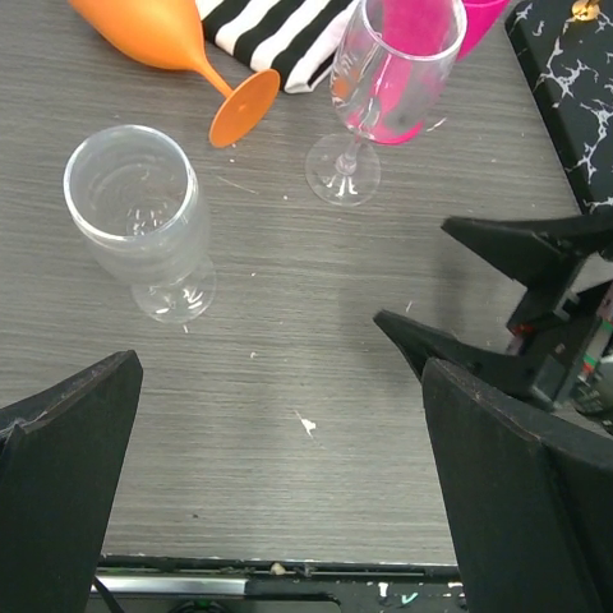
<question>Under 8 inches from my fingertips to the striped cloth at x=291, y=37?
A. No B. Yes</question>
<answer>A.</answer>
